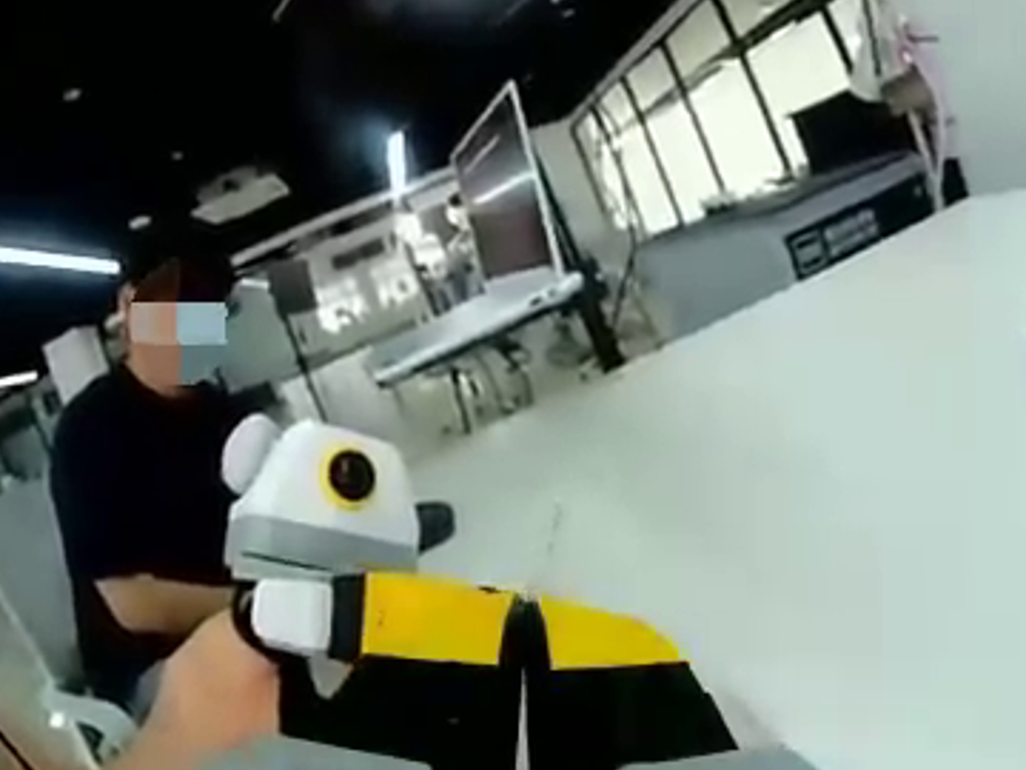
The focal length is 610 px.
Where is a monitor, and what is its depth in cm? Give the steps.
Position in the image: (494, 158)
Endpoints: (481, 115), (524, 271)
Apparent size = sqrt((524 - 481)^2 + (271 - 115)^2) = 162 px
True size: about 22.3 cm
Distance = focal length * true size / apparent size = 610 * 22.3 / 162 = 84.0 cm
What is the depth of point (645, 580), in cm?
30.6
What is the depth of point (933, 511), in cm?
23.8
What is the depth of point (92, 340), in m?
4.902
